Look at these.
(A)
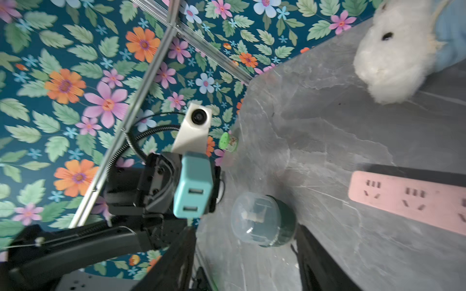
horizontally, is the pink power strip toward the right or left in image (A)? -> right
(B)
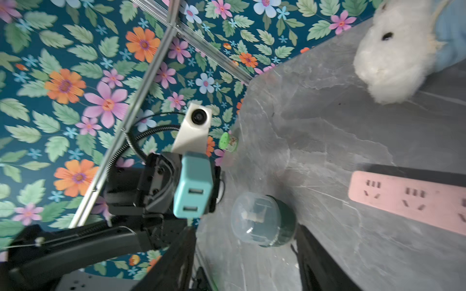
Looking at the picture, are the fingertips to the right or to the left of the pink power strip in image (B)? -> left
